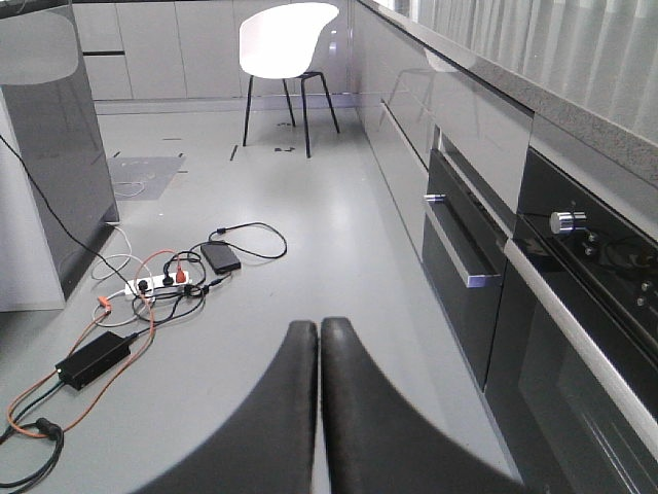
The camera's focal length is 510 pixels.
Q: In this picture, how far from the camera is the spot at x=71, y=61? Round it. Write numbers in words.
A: one hundred eighty-one centimetres
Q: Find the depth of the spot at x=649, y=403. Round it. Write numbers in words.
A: fifty-five centimetres
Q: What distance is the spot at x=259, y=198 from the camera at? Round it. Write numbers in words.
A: two hundred forty-four centimetres
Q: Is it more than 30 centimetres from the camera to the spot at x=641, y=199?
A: yes
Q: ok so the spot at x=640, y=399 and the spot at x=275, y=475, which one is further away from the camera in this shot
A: the spot at x=640, y=399
